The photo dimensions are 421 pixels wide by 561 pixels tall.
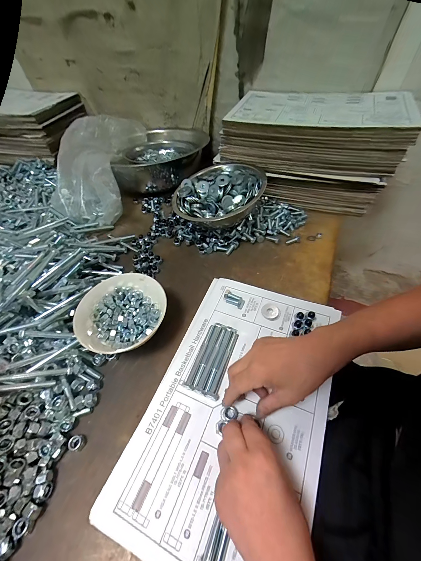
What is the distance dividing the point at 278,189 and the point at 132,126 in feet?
1.80

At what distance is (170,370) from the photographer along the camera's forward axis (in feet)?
1.21

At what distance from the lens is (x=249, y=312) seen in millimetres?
422

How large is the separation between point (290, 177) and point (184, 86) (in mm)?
453

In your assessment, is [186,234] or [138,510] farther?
[186,234]

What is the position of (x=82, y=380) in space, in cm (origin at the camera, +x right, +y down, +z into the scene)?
(-20.1, 15.7, 37.1)

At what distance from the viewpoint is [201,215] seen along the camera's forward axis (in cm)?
50.5

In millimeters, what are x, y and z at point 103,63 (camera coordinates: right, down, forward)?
(-335, -680, 741)

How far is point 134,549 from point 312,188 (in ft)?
2.26

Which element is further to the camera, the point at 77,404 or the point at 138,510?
the point at 77,404

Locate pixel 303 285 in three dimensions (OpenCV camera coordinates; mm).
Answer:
(184, 10, 469)

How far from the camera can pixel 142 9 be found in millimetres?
602

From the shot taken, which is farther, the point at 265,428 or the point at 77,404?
the point at 77,404

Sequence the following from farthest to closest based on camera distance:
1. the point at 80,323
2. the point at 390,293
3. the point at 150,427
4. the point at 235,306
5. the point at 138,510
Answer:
the point at 390,293 → the point at 235,306 → the point at 80,323 → the point at 150,427 → the point at 138,510

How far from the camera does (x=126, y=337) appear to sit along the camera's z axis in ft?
1.26

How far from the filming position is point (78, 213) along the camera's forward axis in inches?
24.86

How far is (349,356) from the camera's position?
0.27 metres

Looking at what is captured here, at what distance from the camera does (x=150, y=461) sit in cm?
29.7

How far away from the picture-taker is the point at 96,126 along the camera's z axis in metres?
0.72

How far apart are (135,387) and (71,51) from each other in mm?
1042

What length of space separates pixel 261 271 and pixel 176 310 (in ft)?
0.65

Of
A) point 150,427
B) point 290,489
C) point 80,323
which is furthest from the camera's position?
point 80,323

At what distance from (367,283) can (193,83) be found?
1.01 m
